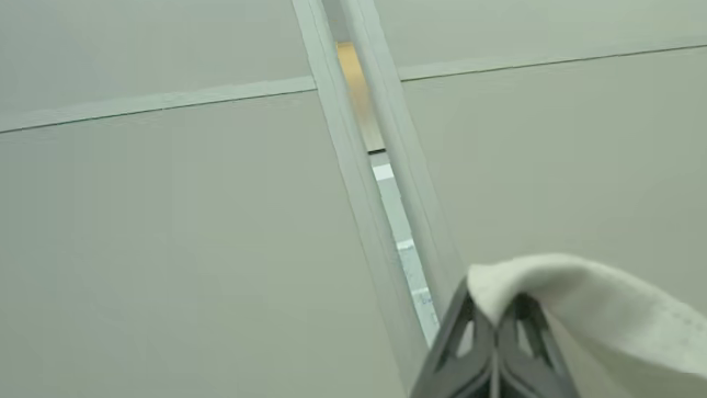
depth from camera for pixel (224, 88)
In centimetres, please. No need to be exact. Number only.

60

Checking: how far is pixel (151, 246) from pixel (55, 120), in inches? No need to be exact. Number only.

6

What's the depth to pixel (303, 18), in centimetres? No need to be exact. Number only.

64

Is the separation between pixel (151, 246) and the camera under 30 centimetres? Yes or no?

no

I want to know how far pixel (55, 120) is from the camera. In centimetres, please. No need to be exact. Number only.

58

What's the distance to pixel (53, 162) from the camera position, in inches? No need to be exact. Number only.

22

